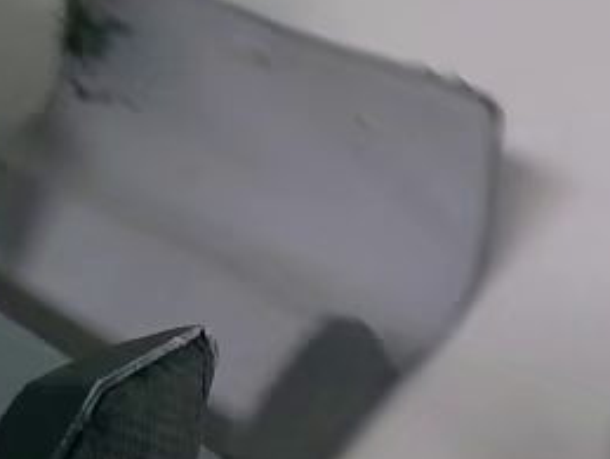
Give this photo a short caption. Dark gripper tip near a pale, round-cornered object
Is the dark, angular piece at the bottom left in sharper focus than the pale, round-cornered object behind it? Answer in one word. Yes
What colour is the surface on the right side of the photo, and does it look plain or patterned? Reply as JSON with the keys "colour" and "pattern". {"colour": "white", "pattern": "plain"}
I'd like the distance from the camera to the point at 408,194. Measure in inches. Tell me briefly. Around 9.3 inches.
In this picture, how far from the camera is the point at 413,427 in inches? Tell me briefly. 7.8 inches from the camera.
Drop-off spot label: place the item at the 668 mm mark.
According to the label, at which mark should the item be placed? The item should be placed at the 668 mm mark.
